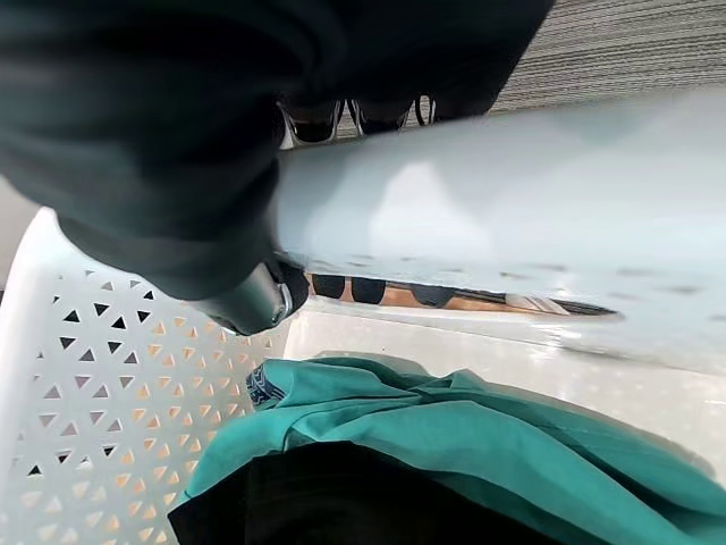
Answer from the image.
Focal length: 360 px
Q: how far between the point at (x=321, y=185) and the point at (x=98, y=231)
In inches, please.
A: ~1.6 in
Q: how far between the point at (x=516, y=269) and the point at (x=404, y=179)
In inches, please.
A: ~1.0 in
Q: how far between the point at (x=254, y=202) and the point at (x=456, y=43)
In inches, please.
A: ~1.7 in
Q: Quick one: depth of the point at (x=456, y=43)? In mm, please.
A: ~59 mm
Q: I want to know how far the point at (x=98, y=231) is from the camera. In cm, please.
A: ~5.8 cm
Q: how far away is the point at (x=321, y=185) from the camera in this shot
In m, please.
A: ~0.074 m
